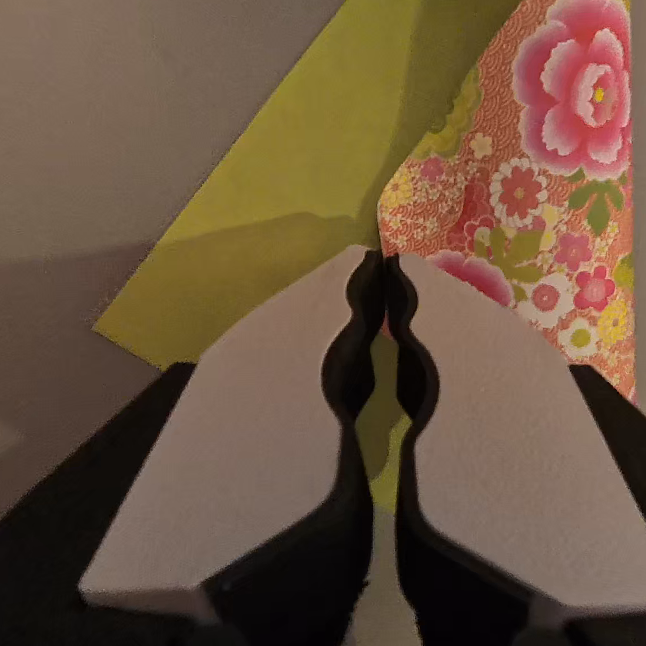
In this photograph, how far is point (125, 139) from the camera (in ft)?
0.41

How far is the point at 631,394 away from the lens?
0.450 ft

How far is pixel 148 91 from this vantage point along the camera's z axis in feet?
0.41

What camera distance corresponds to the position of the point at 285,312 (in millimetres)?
106

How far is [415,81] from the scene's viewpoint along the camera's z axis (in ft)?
0.46

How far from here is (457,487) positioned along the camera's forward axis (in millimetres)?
74

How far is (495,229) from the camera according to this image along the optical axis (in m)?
0.13

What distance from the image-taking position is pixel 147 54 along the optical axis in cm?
12.4
